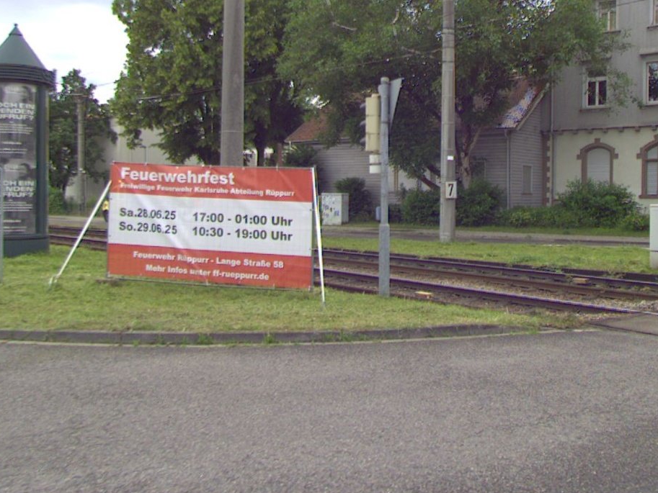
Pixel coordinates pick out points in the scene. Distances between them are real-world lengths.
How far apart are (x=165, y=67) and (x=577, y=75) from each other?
25.2 metres

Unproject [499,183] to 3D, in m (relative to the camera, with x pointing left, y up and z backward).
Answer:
(-8.32, 2.96, -34.42)

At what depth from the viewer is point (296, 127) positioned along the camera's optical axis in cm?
4390

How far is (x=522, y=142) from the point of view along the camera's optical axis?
34.7 metres

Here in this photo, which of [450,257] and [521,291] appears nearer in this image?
[521,291]

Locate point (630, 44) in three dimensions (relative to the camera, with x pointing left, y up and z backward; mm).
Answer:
(-14481, 9277, -33099)

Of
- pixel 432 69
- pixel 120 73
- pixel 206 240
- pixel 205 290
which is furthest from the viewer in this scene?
pixel 120 73

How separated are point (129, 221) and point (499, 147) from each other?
2593 cm

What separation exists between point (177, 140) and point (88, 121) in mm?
16307

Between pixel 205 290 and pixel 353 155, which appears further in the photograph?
pixel 353 155

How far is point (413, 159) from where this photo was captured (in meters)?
33.2

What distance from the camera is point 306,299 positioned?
9.76 metres

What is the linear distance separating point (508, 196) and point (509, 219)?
9.10 feet

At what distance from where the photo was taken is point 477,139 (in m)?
35.2

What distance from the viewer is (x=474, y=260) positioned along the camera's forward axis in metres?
17.4

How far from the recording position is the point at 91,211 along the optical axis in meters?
11.2

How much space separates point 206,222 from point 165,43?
38635mm

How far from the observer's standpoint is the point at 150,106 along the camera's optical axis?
46.9m

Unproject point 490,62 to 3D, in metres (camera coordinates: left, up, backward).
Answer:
(-6.75, 7.39, -29.15)

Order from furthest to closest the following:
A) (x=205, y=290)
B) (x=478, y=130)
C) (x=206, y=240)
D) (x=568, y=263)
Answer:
(x=478, y=130) → (x=568, y=263) → (x=206, y=240) → (x=205, y=290)

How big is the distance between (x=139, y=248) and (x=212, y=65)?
115 ft

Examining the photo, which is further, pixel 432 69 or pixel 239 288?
pixel 432 69

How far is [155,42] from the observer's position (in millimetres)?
49228
